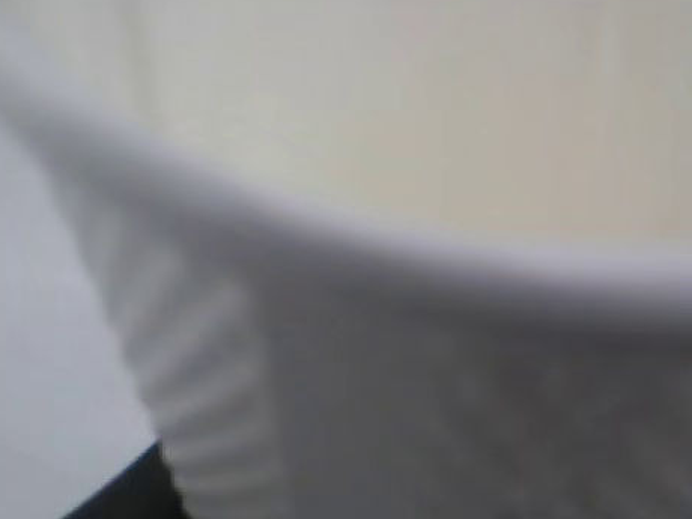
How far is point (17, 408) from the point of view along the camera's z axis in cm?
30.8

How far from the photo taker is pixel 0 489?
10.94 inches

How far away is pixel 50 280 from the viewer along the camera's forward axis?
36.8 centimetres

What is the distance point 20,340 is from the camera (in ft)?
1.106

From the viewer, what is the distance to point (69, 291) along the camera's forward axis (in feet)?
1.194

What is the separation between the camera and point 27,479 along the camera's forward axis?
282mm

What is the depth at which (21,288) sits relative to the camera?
36.3 centimetres

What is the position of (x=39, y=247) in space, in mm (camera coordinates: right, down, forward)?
(-153, -6, 385)

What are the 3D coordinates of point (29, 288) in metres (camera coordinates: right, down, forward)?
(-0.150, 0.013, 0.363)

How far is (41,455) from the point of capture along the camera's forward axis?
291mm

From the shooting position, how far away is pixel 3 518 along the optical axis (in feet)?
0.882
